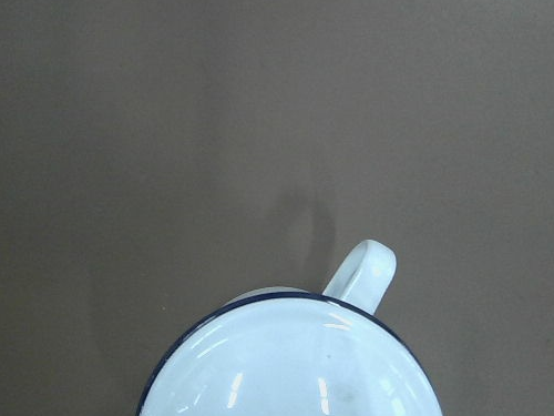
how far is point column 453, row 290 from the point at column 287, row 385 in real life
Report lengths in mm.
Around 148 mm.
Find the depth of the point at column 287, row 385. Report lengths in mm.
Around 166 mm.
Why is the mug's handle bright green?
It isn't green; the handle is white.
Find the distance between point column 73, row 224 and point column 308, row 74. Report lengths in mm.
Around 153 mm.
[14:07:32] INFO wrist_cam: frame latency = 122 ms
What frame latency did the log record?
122 ms
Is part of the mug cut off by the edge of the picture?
Yes, at the bottom.
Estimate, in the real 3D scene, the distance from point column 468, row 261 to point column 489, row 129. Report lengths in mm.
Around 74 mm.
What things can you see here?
A white mug with a dark blue rim and a handle, on a plain grey-brown surface.
